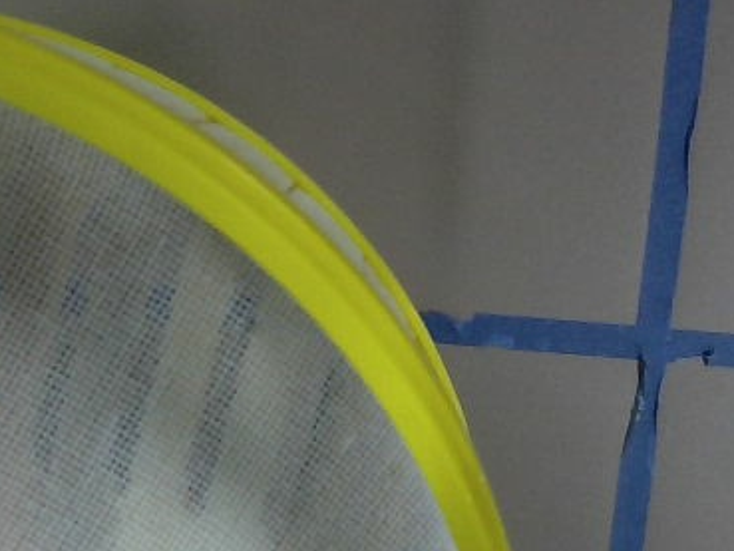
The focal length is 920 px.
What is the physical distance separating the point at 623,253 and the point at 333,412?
0.12 m

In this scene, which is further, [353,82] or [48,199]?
[353,82]

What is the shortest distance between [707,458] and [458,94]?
4.99 inches

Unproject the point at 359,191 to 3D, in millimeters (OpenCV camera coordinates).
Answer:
(-2, -23, 254)

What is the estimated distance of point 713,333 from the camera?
0.25 metres

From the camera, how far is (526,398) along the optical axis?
26.0cm

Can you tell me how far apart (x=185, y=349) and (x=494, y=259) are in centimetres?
11.6

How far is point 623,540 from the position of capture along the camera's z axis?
0.27 m

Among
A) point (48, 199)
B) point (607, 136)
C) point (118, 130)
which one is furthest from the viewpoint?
point (607, 136)

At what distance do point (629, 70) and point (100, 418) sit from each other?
16.1 centimetres

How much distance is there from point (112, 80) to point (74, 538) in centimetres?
8.7

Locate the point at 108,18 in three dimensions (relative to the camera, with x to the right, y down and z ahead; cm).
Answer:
(-6.8, -6.7, 25.3)

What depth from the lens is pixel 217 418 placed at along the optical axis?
0.533ft

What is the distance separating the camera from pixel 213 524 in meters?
0.17

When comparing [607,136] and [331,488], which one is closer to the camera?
[331,488]

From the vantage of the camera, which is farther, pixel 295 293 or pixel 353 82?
pixel 353 82

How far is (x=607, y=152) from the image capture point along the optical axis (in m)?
0.25

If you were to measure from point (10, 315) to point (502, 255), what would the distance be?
0.14 m

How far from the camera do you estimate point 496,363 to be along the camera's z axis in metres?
0.26

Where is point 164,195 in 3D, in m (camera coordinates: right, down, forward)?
(-0.032, -0.013, 0.152)

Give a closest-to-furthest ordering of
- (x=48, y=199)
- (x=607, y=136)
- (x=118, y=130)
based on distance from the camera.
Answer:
(x=118, y=130), (x=48, y=199), (x=607, y=136)

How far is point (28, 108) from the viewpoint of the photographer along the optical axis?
12.2 cm

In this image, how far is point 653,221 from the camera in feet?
0.81
